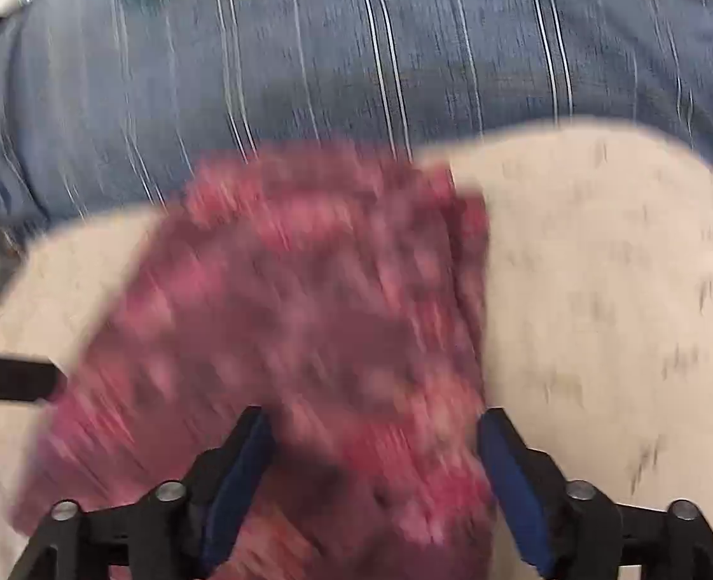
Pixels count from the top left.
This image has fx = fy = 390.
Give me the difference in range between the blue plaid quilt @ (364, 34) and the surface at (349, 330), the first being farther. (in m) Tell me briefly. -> The blue plaid quilt @ (364, 34) is 0.149 m farther back.
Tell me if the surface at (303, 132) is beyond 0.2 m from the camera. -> Yes.
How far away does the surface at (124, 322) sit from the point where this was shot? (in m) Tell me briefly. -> The surface at (124, 322) sits about 0.202 m away.
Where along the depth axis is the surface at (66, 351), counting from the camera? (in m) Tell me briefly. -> Approximately 0.272 m.
